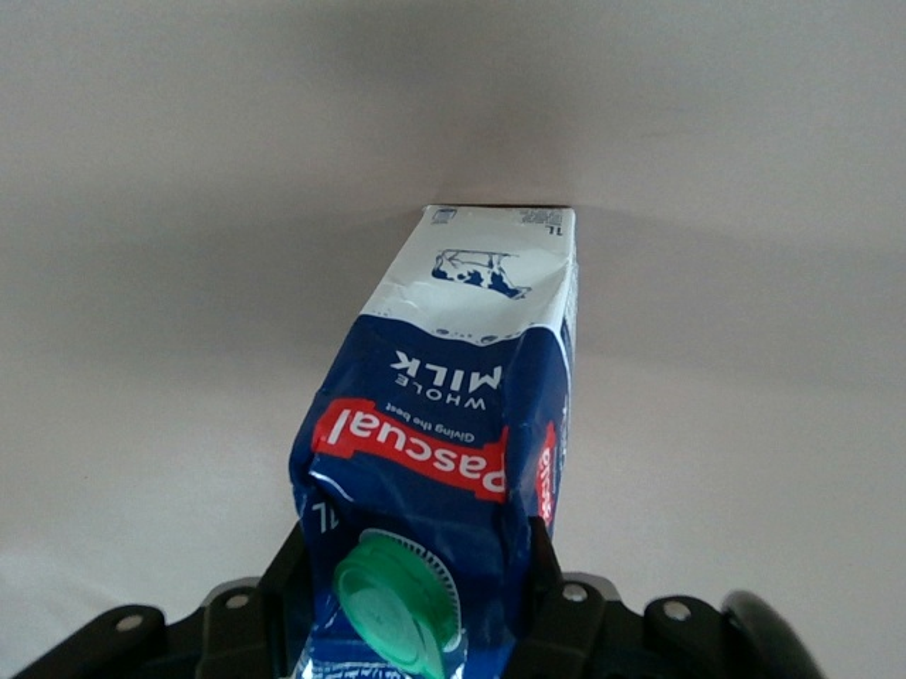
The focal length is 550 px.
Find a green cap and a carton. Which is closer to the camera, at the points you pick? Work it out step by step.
Green cap: at (397, 601), depth ≈ 12.2 cm
Carton: at (453, 382), depth ≈ 15.6 cm
Compare the depths: 12.2 < 15.6
Closer: green cap
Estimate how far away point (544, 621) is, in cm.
10.4
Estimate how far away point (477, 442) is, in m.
0.140
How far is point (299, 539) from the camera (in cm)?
14.1
